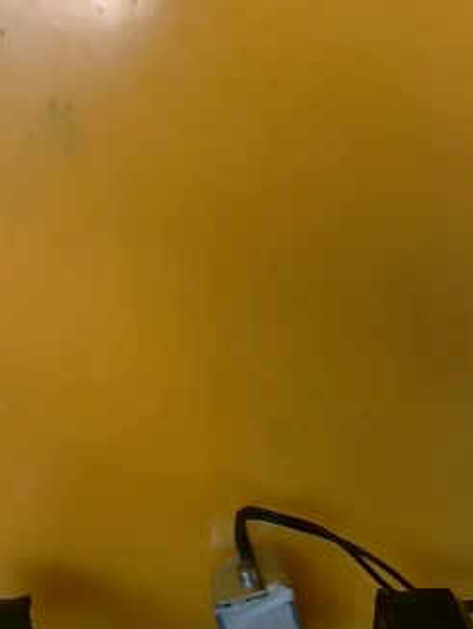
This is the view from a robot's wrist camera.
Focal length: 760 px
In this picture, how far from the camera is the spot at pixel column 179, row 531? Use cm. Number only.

11.5

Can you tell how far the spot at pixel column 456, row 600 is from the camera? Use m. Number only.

0.099

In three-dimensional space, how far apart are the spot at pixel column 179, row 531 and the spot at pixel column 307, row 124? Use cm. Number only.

6.2

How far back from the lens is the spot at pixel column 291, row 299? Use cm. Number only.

10.7

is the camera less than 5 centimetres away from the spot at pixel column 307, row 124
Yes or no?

no

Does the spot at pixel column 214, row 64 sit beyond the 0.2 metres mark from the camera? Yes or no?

no

